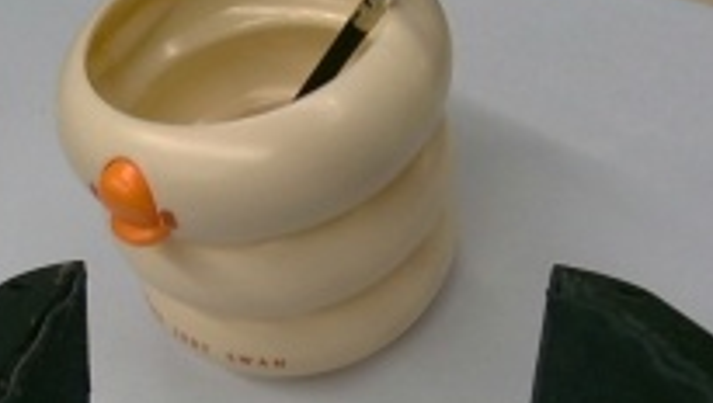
How far does the camera sit from the spot at (645,373)? I need it in centimeters. Leave out the unit. 8.1
So how far away from us is the spot at (686,352) in this picture? I need it in centimeters. Leave out the unit. 8.0
Is the spot at (203,189) nearer to the point the photo was taken from than the spot at (144,272)? Yes or no? yes
Please tell me the depth of the spot at (572,383) as seen from the camera. I need it in centimeters. Leave out the unit. 9.4
From where the camera sits, does the spot at (203,19) lie nearer than the spot at (453,119)? Yes or no? yes
Measure how far the spot at (686,352) and the spot at (453,119) are from each other. I need it in centimeters. Leave out the unit. 22.3
